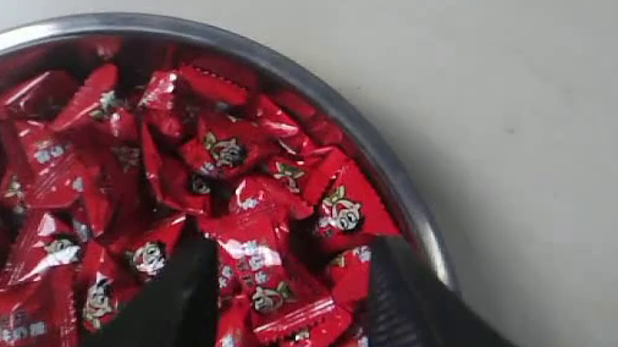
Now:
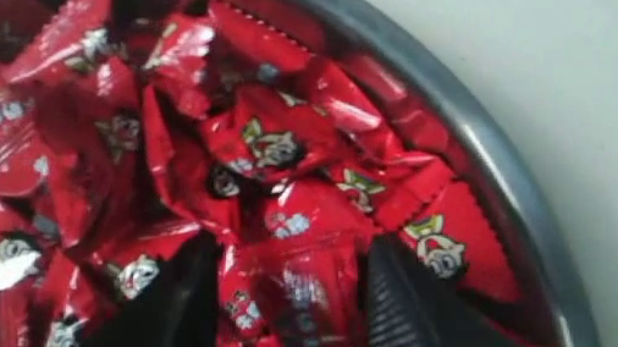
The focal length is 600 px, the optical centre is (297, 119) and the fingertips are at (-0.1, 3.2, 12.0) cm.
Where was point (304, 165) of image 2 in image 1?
[248, 161]
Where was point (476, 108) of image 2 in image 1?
[351, 109]
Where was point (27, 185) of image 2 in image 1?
[68, 199]
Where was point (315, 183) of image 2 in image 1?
[259, 176]
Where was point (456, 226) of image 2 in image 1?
[352, 191]
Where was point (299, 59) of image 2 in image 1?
[241, 96]
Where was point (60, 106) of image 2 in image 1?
[88, 141]
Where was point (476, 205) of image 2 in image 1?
[363, 175]
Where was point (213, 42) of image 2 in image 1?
[178, 82]
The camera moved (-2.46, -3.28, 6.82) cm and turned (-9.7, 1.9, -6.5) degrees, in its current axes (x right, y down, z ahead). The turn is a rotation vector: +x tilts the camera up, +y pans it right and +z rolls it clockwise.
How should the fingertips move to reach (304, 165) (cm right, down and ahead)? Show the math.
Same point in image 1: (248, 161)
Lens distortion: small
Corrected for the turn = (248, 161) rotated by (9.7, -1.9, 6.5) degrees = (229, 52)
Parallax in y = 52 - 165 = -113 px
Pixels from centre = 52 - 119 = -67 px
Depth = (focal length · move down - pixels from centre · move ahead) / parallax = (600 · (-3.28) - (-67) · 6.82) / (-113) = (-1968 - (-456.94)) / (-113) = -1511.06 / (-113) = 13.4 cm
Right of the camera = (x - centre x) · depth / focal length = (304 - 297) · 13.4 / 600 = 0.2 cm
Down from the camera = (y - centre y) · depth / focal length = (165 - 119) · 13.4 / 600 = 1.0 cm
Offset = (right, down, depth) - fingertips = (0.2, 1.0, 13.4) - (-0.1, 3.2, 12.0) = (0.3, -2.2, 1.4) cm
Between the fingers? no
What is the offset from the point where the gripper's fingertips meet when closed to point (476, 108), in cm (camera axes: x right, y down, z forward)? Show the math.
Same point in image 1: (351, 109)
Lens distortion: small
Corrected for the turn = (351, 109) rotated by (9.7, -1.9, 6.5) degrees = (338, 12)
Parallax in x = 338 - 476 = -138 px
Pixels from centre = 338 - 297 = 41 px
Depth = (focal length · move right - pixels from centre · move ahead) / parallax = (600 · (-2.46) - 41 · 6.82) / (-138) = (-1476 - 279.62) / (-138) = -1755.62 / (-138) = 12.7 cm
Right of the camera = (x - centre x) · depth / focal length = (476 - 297) · 12.7 / 600 = 3.8 cm
Down from the camera = (y - centre y) · depth / focal length = (108 - 119) · 12.7 / 600 = -0.2 cm
Offset = (right, down, depth) - fingertips = (3.8, -0.2, 12.7) - (-0.1, 3.2, 12.0) = (3.9, -3.4, 0.7) cm
Between the fingers? no
